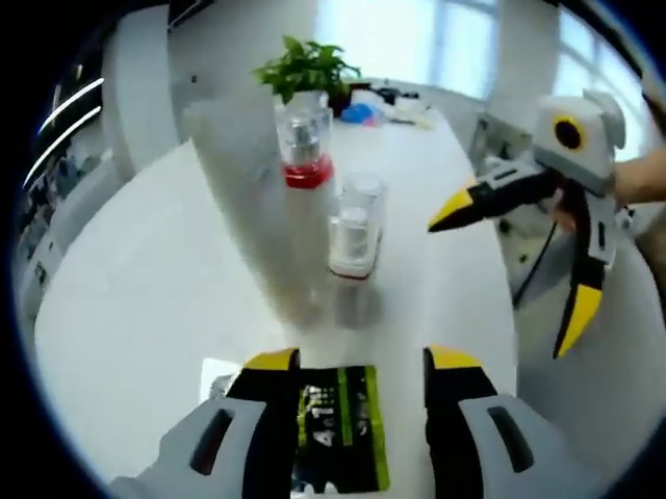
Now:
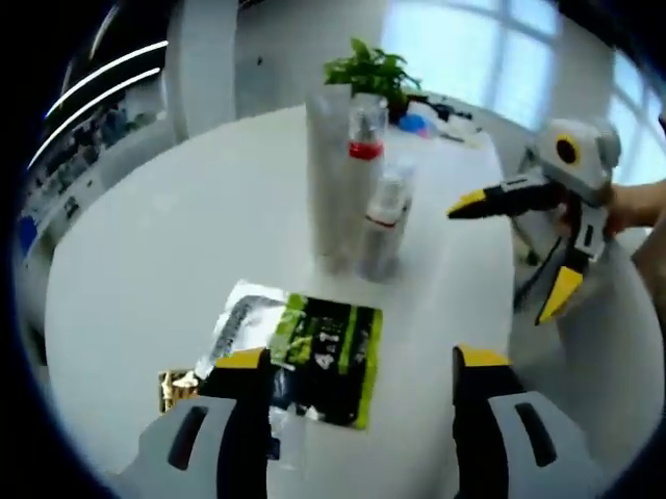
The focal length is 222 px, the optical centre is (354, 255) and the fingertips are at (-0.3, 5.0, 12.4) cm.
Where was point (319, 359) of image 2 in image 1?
[320, 437]
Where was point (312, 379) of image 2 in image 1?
[319, 458]
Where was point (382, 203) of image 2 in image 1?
[347, 252]
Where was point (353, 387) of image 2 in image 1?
[364, 455]
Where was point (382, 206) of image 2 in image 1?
[348, 256]
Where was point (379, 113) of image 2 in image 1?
[320, 117]
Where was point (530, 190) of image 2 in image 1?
[522, 183]
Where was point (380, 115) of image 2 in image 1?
[322, 118]
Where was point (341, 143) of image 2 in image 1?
[274, 172]
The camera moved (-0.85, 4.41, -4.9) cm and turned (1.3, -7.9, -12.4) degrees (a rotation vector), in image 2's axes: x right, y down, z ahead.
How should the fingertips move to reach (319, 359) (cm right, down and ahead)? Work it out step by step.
Same point in image 1: (320, 437)
Lens distortion: too large to triangulate
Depth ~ 17.4 cm
Right of the camera ~ -2.9 cm
Down from the camera ~ 8.9 cm
From the fingertips = (right, down, depth) - fingertips = (-2.9, 8.9, 17.4) - (-0.3, 5.0, 12.4) = (-2.6, 3.9, 5.0) cm
Between the fingers? no
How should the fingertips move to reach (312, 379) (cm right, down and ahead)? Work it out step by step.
Same point in image 1: (319, 458)
Lens distortion: too large to triangulate
Depth ~ 16.1 cm
Right of the camera ~ -3.5 cm
Down from the camera ~ 10.3 cm
From the fingertips = (right, down, depth) - fingertips = (-3.5, 10.3, 16.1) - (-0.3, 5.0, 12.4) = (-3.2, 5.3, 3.7) cm
Between the fingers? no
